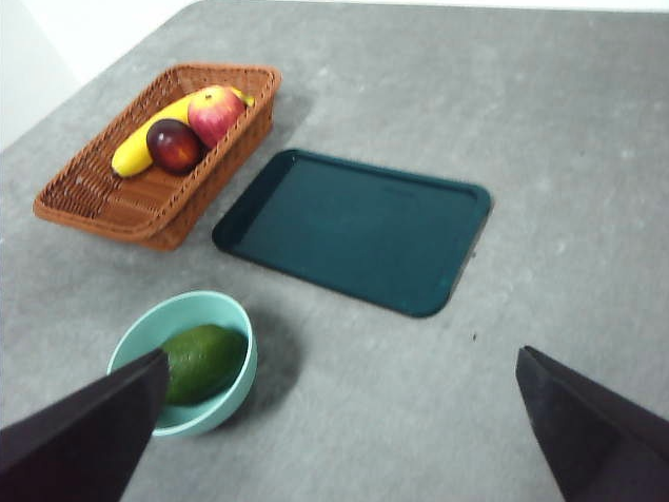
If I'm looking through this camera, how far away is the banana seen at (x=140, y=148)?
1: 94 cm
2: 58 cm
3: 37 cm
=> 2
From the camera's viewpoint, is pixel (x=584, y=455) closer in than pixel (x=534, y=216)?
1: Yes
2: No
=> 1
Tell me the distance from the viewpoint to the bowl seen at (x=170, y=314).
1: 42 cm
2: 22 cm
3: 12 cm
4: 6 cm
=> 1
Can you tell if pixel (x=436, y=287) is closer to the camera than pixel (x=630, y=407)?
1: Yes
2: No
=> 2
